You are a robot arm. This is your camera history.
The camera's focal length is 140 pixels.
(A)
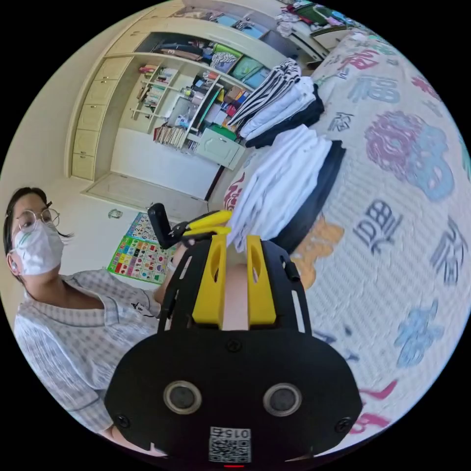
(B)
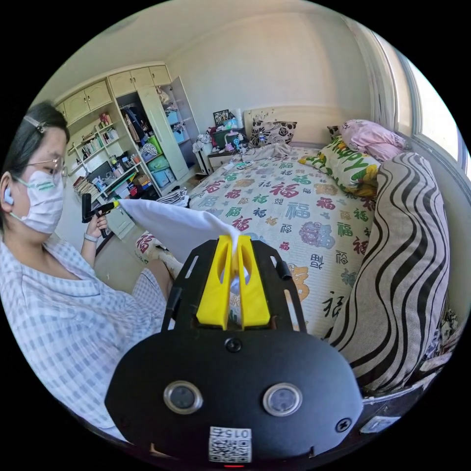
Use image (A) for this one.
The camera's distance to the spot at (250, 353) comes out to 0.04 m.
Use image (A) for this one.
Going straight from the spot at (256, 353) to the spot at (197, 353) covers 0.02 m.
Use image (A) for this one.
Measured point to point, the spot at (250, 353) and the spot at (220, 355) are 0.01 m apart.
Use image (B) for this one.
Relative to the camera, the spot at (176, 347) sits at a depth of 0.04 m.
